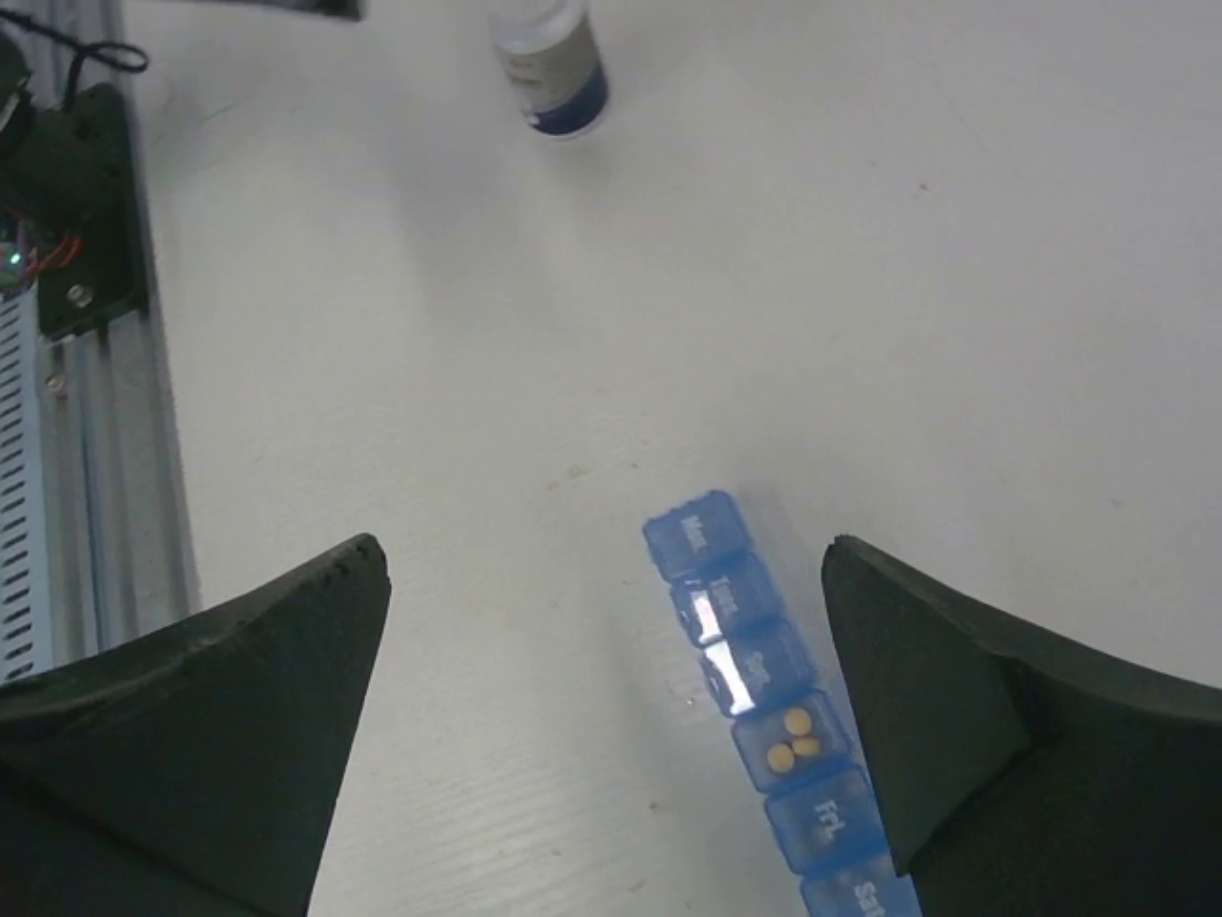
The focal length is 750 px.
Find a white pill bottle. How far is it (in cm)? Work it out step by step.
Location: (545, 42)
Endpoints: (507, 75), (597, 51)
Size in pixels = √((597 - 507)² + (75 - 51)²) = 93 px
Real size ≈ 4.9 cm
Distance from the camera = focal length · real size / size in pixels = 750 · 4.9 / 93 = 39.5 cm
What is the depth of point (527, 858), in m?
0.298
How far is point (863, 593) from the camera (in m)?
0.122
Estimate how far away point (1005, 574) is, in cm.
29.4
